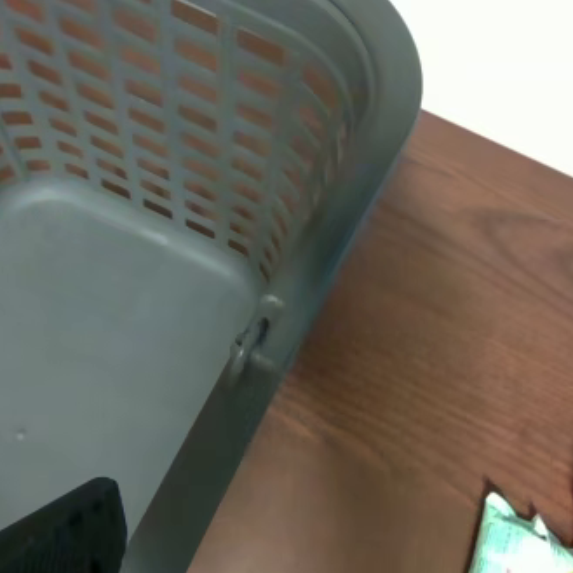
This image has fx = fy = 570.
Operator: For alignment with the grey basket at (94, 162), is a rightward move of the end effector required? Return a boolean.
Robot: False
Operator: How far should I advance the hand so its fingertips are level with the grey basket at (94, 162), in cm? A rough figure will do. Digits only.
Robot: 36
